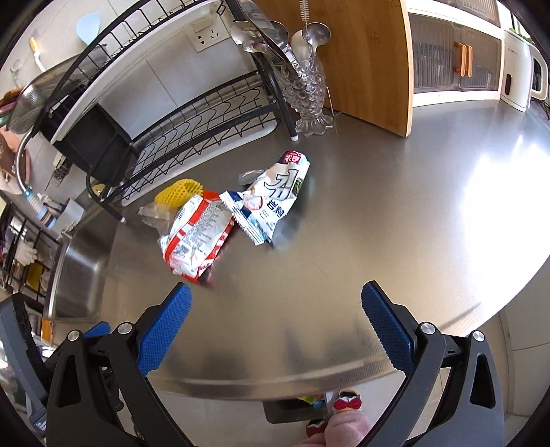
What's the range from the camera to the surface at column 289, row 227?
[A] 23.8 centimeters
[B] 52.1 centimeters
A
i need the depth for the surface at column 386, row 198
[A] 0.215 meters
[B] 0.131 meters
A
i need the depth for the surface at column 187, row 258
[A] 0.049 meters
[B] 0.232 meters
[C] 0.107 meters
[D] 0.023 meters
B
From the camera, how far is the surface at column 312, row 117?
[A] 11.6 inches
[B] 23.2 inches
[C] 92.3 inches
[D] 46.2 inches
A
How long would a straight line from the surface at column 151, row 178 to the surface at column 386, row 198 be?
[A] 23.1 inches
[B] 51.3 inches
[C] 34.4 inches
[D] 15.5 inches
D
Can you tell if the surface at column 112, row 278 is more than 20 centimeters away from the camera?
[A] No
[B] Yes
B
